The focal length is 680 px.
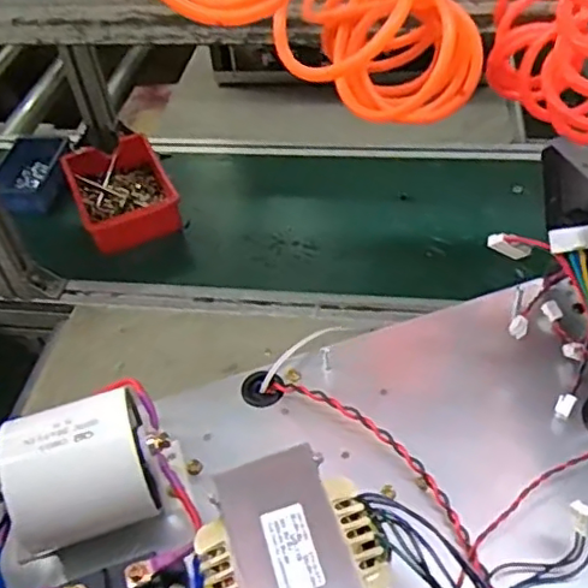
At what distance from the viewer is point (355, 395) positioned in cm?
50.2

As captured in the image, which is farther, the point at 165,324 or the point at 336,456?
the point at 165,324

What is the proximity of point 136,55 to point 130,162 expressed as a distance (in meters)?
0.379

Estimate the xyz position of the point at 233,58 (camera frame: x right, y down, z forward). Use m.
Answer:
(-0.107, -0.422, 1.219)

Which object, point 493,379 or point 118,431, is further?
point 493,379

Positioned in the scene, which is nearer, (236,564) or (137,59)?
(236,564)

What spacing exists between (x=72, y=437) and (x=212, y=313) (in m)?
0.482

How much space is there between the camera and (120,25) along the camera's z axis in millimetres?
651

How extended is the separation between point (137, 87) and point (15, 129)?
0.865 ft

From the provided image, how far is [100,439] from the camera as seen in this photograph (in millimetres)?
380

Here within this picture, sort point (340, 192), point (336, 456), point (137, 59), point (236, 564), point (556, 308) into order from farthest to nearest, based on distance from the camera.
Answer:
point (137, 59) → point (340, 192) → point (556, 308) → point (336, 456) → point (236, 564)

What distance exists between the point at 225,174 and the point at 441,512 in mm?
774

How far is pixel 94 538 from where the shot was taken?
40.2cm

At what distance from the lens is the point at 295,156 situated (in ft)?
3.525

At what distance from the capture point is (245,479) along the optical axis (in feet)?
1.133

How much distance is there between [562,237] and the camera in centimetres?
41.0

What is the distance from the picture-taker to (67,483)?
38.0 centimetres

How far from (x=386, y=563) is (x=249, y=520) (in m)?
0.069

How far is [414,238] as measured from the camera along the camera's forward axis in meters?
0.910

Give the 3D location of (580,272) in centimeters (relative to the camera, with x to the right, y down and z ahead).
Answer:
(17.5, -1.3, 41.5)

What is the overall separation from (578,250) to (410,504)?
7.28 inches

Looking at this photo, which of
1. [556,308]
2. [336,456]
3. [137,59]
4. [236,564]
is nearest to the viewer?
[236,564]

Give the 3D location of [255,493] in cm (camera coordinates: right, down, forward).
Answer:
(-1.9, 9.9, 34.0)
